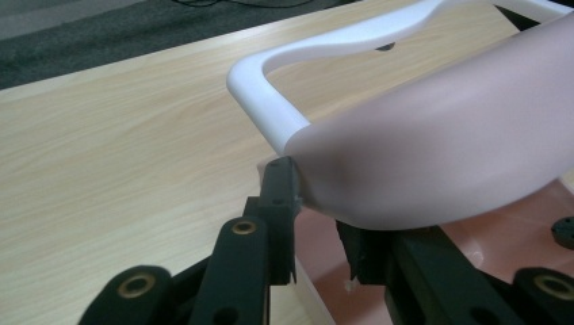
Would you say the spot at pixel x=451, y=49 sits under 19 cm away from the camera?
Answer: No
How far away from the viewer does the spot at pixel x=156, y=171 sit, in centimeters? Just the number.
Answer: 33.2
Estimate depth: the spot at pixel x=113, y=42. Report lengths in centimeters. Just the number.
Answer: 121.0
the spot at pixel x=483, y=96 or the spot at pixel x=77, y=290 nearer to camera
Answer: spot at pixel x=483, y=96
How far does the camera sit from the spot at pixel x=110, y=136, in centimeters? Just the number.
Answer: 34.4
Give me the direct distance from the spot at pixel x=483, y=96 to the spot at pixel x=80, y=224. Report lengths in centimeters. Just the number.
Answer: 35.8
